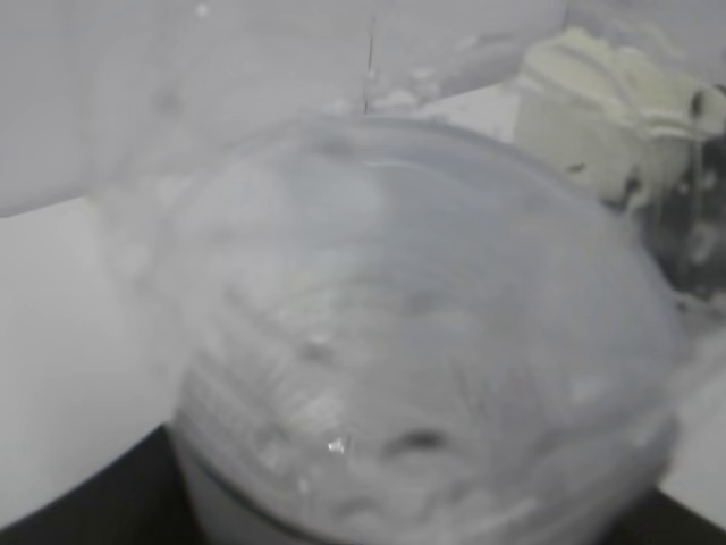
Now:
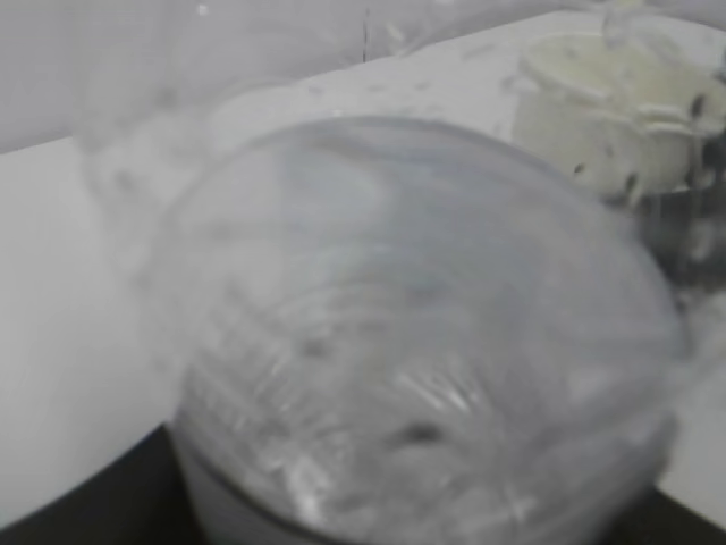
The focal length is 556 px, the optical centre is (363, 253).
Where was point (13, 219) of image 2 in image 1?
[39, 283]
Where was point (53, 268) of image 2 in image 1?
[78, 336]
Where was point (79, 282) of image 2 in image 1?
[102, 351]
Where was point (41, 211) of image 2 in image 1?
[65, 276]
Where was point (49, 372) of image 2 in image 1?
[75, 444]
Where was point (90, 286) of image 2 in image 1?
[111, 356]
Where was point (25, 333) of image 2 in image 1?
[53, 402]
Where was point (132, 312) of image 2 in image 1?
[149, 384]
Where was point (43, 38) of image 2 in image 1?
[72, 109]
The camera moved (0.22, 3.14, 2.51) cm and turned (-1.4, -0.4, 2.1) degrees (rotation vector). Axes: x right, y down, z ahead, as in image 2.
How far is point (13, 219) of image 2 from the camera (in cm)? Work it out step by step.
In image 1: (39, 283)
Lens distortion: small
Without the rotation = (39, 283) rotated by (1.4, 0.4, -2.1) degrees = (46, 281)
Disparity in y = 281 - 219 = 62 px
Pixels from centre = 281 - 253 = 28 px
Depth = (focal length × move down - pixels from centre × move ahead) / disparity = (556 × 3.14 - 28 × 2.51) / 62 = (1745.84 - 70.28) / 62 = 1675.56 / 62 = 27.0 cm
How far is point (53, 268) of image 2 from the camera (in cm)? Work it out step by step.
In image 1: (78, 336)
Lens distortion: small
Without the rotation = (78, 336) rotated by (1.4, 0.4, -2.1) degrees = (87, 332)
Disparity in y = 332 - 268 = 64 px
Pixels from centre = 332 - 253 = 79 px
Depth = (focal length × move down - pixels from centre × move ahead) / disparity = (556 × 3.14 - 79 × 2.51) / 64 = (1745.84 - 198.29) / 64 = 1547.55 / 64 = 24.2 cm
